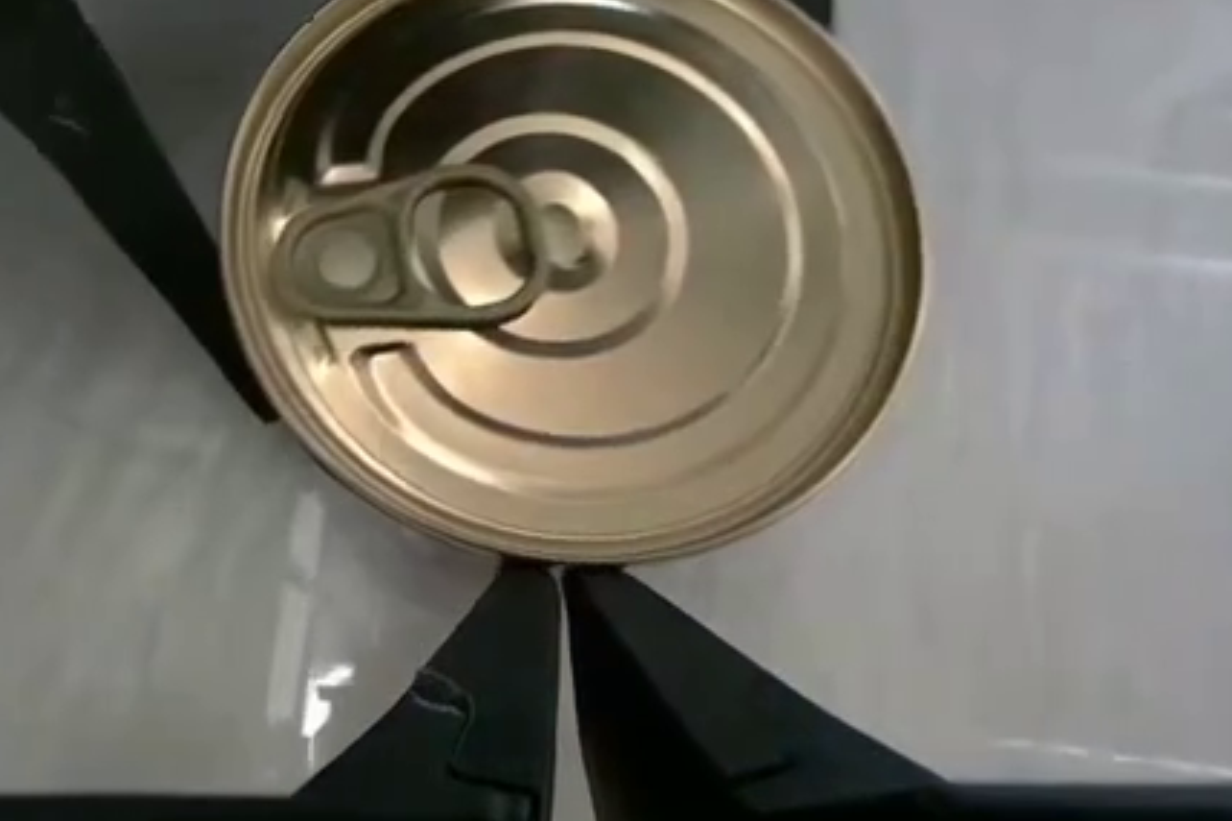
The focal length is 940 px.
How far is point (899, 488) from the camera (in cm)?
16.0
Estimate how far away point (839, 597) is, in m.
0.154
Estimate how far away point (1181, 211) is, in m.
0.180
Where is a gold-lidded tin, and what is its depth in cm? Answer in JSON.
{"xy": [577, 266], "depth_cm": 11.6}
